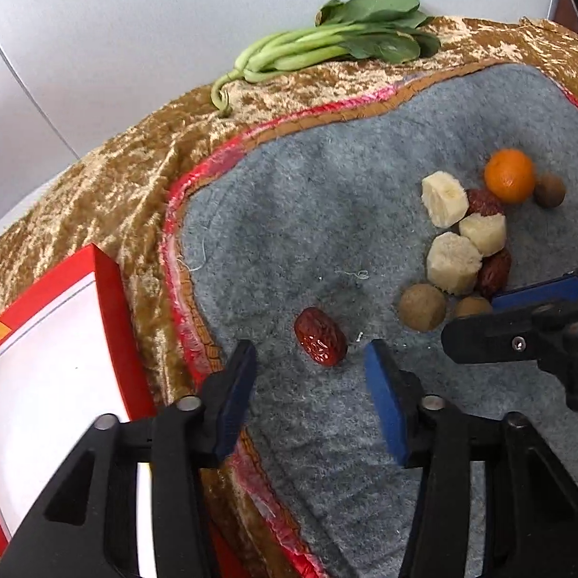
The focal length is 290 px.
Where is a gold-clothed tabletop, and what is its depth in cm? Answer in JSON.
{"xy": [124, 181], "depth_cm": 18.9}
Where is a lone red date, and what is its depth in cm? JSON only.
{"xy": [321, 343], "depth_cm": 12.1}
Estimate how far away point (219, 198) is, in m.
0.16
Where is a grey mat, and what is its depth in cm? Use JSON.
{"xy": [325, 224], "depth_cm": 15.3}
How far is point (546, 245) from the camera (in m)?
0.14
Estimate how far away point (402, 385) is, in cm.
8.6
